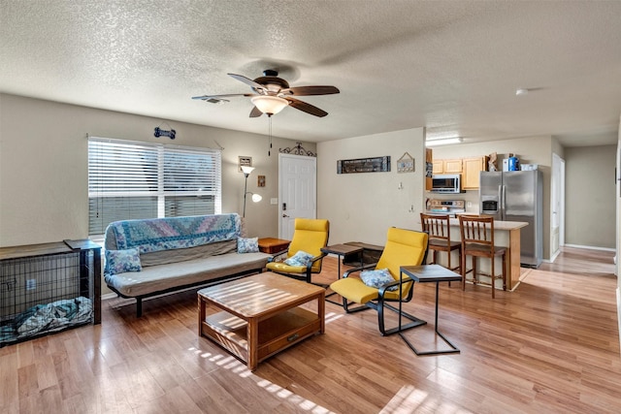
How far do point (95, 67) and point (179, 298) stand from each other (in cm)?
282

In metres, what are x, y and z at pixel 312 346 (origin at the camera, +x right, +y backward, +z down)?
(0.02, -2.80, 1.26)

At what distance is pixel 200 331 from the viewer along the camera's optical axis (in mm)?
3014

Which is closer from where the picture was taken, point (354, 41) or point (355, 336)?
point (354, 41)

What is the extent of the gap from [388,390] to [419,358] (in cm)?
55

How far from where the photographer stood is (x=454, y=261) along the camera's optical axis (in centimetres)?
484

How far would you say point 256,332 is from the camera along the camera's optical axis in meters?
2.45

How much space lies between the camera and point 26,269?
11.2 feet

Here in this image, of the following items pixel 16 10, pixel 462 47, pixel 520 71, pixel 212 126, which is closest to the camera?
pixel 16 10

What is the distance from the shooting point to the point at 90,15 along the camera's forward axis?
6.13ft

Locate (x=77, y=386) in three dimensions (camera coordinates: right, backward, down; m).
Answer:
(-1.68, -2.23, 1.29)

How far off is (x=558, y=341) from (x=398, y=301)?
149 cm

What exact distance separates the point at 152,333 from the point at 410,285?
2616mm

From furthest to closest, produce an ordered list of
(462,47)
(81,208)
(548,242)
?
(548,242), (81,208), (462,47)

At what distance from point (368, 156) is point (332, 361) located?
4179mm

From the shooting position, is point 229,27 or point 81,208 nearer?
point 229,27

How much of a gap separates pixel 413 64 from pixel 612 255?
7154 mm

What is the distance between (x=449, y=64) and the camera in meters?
2.59

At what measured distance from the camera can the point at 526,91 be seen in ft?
10.5

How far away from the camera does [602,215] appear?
7.06 meters

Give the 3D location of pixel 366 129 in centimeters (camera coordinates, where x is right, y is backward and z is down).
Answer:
(97, -537, -134)

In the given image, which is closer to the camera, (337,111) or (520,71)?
(520,71)

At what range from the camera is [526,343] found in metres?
2.84
